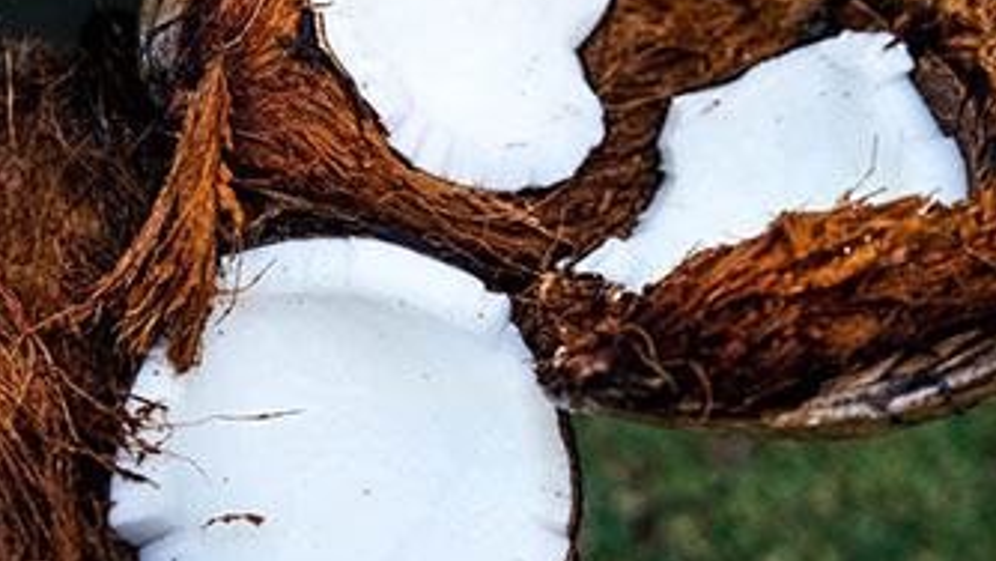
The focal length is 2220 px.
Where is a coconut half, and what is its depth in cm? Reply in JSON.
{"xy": [785, 153], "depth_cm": 68.0}
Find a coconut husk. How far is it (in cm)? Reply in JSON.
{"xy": [913, 267], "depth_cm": 62.5}
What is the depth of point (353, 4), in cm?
66.8
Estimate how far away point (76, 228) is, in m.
0.66
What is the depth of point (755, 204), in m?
0.67
